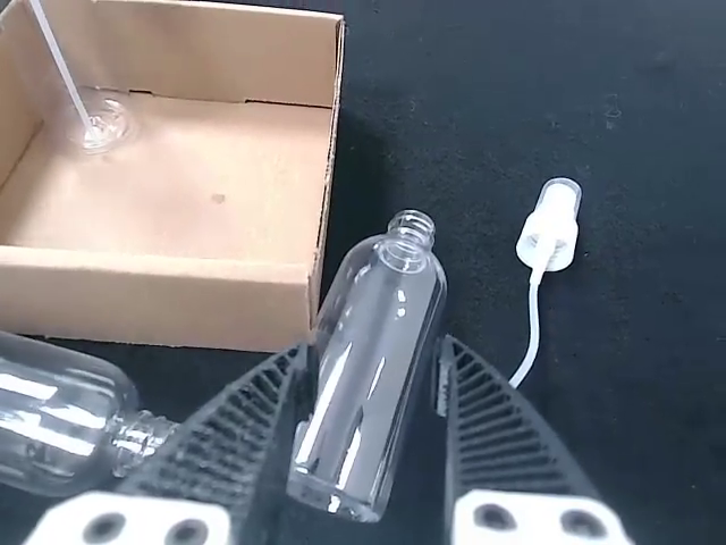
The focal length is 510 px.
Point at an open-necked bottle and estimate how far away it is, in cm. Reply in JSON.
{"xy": [370, 362], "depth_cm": 16.2}
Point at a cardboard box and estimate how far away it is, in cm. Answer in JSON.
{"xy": [170, 294], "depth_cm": 15.8}
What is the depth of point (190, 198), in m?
0.24
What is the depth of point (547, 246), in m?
0.22
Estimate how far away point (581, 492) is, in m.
0.09
